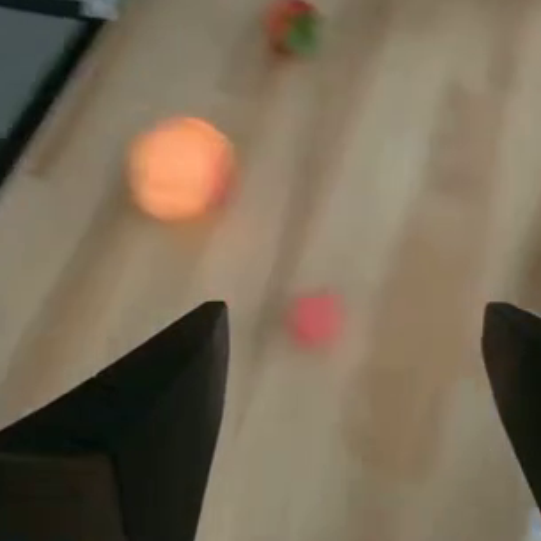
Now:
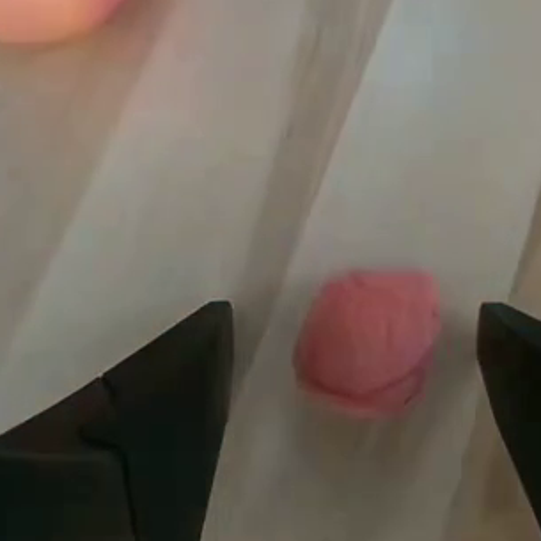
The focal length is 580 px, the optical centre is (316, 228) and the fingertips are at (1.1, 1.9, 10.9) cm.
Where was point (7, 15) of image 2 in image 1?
[173, 211]
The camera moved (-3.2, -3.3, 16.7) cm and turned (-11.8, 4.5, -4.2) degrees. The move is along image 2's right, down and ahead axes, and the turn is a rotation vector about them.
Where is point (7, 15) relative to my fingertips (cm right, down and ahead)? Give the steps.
In image 1: (173, 211)
Lens distortion: small
With the camera's turn undone = (173, 211) rotated by (11.8, -4.5, 4.2) degrees = (125, 74)
Disparity in x = 125 − 7 = 118 px
Pixels from centre = 125 − 316 = -191 px
Depth = (focal length × move right − pixels from centre × move ahead) ÷ disparity = (580 × (-3.2) − (-191) × 16.7) ÷ 118 = (-1856 − (-3189.7)) ÷ 118 = 1333.7 ÷ 118 = 11.3 cm
Right of the camera = (x − centre x) × depth ÷ focal length = (7 − 316) × 11.3 ÷ 580 = -6.0 cm
Down from the camera = (y − centre y) × depth ÷ focal length = (15 − 228) × 11.3 ÷ 580 = -4.1 cm
Offset = (right, down, depth) − fingertips = (-6.0, -4.1, 11.3) − (1.1, 1.9, 10.9) = (-7.1, -6.0, 0.4) cm
If I closed now, would that point be between the fingertips? no
